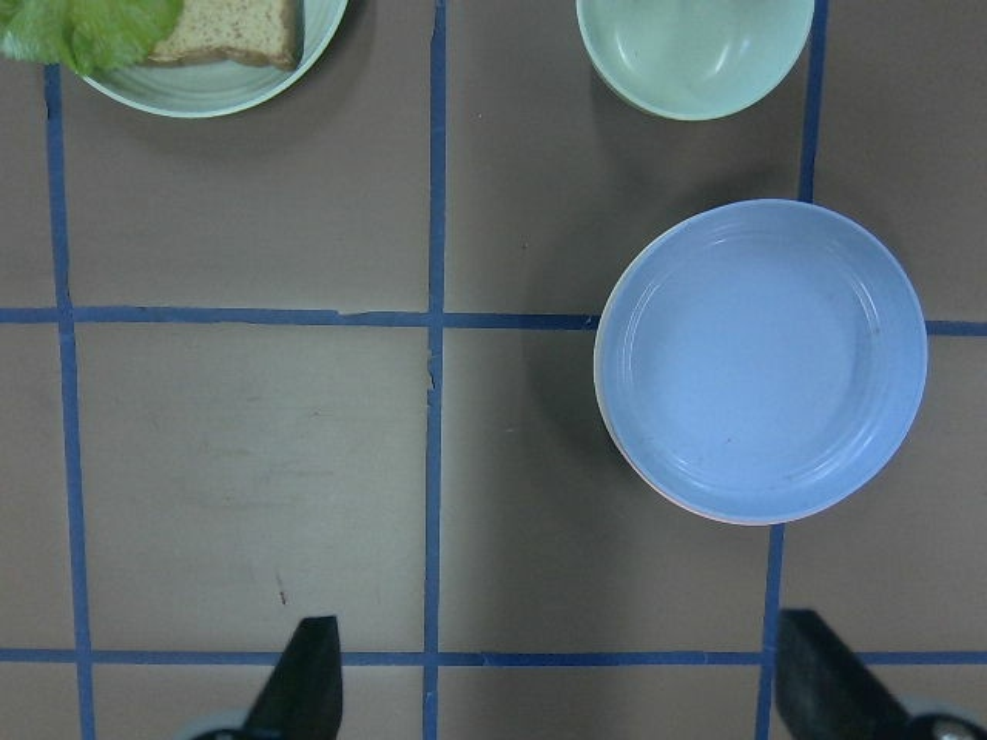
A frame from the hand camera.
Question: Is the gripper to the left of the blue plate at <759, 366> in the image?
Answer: Yep.

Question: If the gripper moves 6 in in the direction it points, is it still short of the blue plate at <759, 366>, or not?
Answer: Yep.

